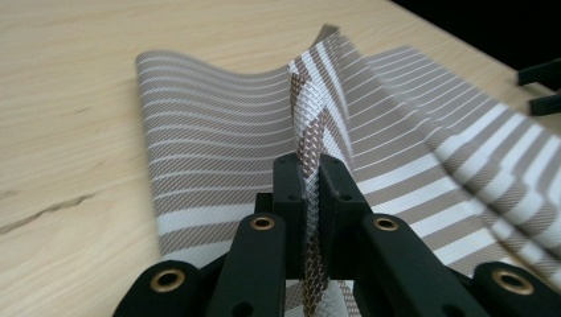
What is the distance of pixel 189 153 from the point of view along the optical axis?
19.6cm

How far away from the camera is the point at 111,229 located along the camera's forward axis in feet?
0.552

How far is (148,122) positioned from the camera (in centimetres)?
20.4

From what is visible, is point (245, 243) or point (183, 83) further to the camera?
point (183, 83)

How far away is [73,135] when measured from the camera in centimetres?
20.6

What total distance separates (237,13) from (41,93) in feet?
0.845

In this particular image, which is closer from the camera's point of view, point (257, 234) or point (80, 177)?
point (257, 234)

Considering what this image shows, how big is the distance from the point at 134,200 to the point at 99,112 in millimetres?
90

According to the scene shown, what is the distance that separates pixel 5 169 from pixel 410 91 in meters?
0.380

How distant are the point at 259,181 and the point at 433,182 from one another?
139mm

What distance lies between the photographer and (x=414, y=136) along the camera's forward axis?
252mm

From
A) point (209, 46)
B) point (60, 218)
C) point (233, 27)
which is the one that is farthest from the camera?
point (233, 27)

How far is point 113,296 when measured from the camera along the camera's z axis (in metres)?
0.146

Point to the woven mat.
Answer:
(310, 198)

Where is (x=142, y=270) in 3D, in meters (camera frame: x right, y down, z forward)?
(-0.076, 0.061, 0.157)

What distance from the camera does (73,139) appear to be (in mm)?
204

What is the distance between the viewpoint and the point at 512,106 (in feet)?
1.261

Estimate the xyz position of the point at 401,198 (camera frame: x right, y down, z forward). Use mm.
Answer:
(91, 30, 217)
